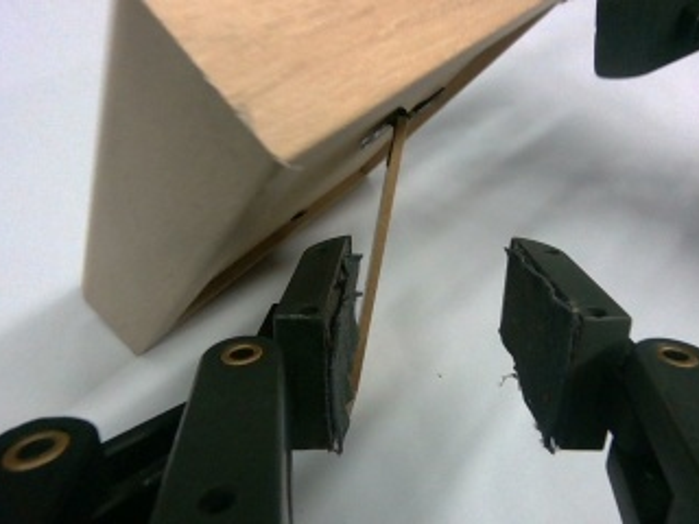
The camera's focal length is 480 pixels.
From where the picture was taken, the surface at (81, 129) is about 20.2 cm away.
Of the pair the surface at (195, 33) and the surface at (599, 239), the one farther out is the surface at (599, 239).
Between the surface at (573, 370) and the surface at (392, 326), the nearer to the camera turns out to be the surface at (573, 370).
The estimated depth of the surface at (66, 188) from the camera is 18.2 cm.
